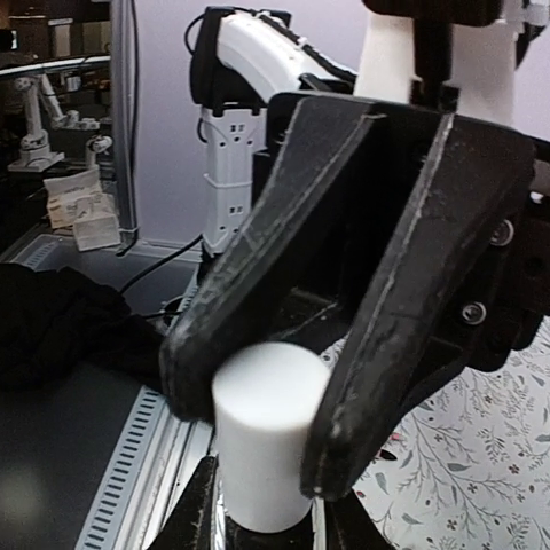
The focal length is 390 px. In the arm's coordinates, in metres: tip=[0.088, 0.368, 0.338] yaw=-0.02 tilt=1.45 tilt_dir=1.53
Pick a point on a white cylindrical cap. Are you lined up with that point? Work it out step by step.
White cylindrical cap: pixel (269, 386)
Where the gripper would land if lowered straight down: (267, 472)
Offset right in the image ≈ -0.005 m
Offset up in the image ≈ -0.020 m (measured parallel to the ground, though from here the point appears above the landing spot)
Image right, in the arm's axes = (cos(yaw), sin(yaw)) = (cos(-0.02), sin(-0.02)) = (1.000, -0.020)
Image up, in the arm's axes = (-sin(yaw), cos(yaw)) = (0.020, 1.000)
Move = offset right × image right + offset up × image up = -0.005 × (1.000, -0.020) + (-0.020) × (0.020, 1.000) = (-0.005, -0.020) m
Target = tip + move = (0.088, 0.368) + (-0.005, -0.020) = (0.083, 0.348) m
Length of the move = √((-0.005)² + (-0.020)²) = 0.021 m
Lined up (within 0.02 m)? 0.021 ≥ 0.02, so no
